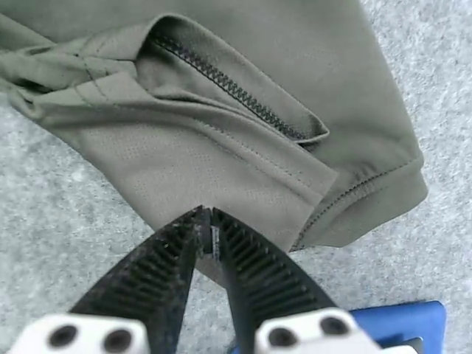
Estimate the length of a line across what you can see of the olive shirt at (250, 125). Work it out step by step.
True size ≈ 16.7 cm
Opposite edges: (40, 125), (411, 125)
Size in the image = 411 − 40 = 371 px
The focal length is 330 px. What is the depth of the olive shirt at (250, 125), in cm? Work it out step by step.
Distance = focal length × true size / size in the image = 330 × 16.7 / 371 = 14.9 cm
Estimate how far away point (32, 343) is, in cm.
6.9
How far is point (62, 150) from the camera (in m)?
0.151
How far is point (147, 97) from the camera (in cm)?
13.5
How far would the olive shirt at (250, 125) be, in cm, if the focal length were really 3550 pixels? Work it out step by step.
Distance = focal length × true size / size in the image = 3550 × 16.7 / 371 = 159.8 cm
